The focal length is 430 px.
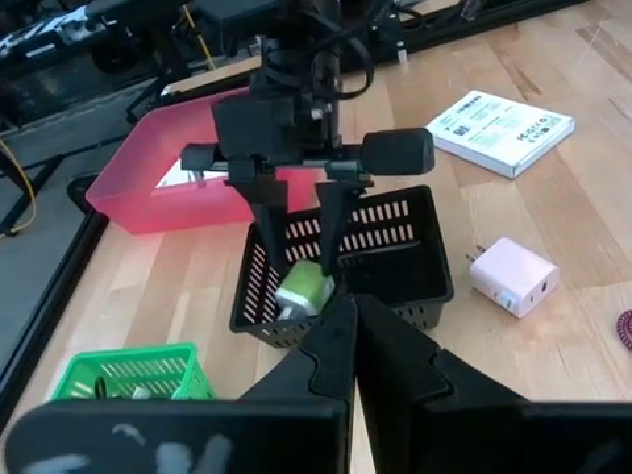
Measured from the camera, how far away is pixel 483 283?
29.9 centimetres

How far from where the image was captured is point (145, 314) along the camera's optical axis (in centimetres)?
41.5

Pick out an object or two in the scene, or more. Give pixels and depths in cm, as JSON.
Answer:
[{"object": "black slotted bin", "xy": [410, 250], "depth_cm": 36.1}]

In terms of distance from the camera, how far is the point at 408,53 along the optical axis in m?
0.614

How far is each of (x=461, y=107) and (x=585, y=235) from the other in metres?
0.199

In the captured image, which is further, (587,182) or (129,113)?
(129,113)

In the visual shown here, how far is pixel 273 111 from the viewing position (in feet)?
0.816

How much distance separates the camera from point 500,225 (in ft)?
1.162

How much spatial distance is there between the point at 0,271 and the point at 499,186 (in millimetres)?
2573

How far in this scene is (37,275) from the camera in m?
2.058

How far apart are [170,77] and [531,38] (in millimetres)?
2673

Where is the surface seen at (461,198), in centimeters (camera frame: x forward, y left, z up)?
(39.0, -13.3, 3.5)

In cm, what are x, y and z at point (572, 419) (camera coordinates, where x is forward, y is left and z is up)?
(3.4, -2.1, -1.5)

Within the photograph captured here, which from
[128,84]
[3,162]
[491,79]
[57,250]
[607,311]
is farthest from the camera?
[128,84]

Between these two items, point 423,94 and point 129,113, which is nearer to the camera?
point 423,94

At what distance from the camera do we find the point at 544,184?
370 mm

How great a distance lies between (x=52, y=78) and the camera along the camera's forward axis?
3408 millimetres

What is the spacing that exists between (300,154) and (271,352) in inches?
6.19
